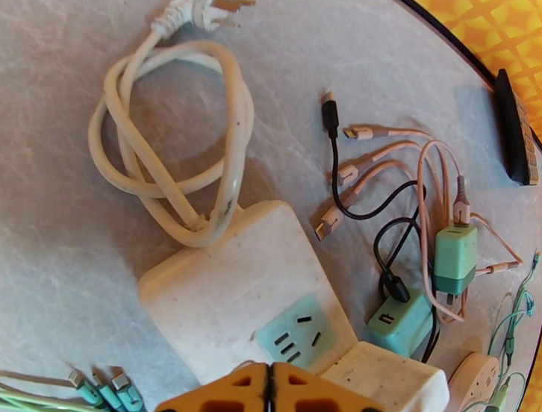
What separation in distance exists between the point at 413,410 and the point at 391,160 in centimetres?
16.4

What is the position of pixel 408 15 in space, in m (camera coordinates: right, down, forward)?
(0.142, -0.195, 0.250)

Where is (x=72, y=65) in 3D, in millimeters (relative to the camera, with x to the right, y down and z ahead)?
(-104, -75, 126)

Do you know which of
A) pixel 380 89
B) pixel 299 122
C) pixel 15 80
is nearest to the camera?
pixel 15 80

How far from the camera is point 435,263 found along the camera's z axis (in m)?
0.209

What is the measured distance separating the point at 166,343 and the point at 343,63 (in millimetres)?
208

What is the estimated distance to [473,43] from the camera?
30.3 centimetres

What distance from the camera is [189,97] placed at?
153mm

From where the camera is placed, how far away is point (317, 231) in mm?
172

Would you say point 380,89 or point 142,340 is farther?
point 380,89

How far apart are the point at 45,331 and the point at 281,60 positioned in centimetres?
20.2

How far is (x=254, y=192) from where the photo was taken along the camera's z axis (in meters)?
0.166

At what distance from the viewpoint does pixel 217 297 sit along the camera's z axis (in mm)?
123

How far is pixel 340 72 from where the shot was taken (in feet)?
0.652

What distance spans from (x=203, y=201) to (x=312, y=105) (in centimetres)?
9.0

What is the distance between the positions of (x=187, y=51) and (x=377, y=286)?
185 mm

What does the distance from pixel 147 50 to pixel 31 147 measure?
0.251ft

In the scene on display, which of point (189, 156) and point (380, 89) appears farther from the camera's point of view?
point (380, 89)

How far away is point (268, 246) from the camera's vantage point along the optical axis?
13.4 centimetres

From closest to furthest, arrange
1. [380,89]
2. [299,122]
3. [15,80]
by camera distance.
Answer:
[15,80] < [299,122] < [380,89]

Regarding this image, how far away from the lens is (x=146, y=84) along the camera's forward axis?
0.473 feet

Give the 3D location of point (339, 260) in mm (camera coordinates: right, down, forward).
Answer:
(42, 33, 186)

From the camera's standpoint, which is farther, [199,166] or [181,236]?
[199,166]
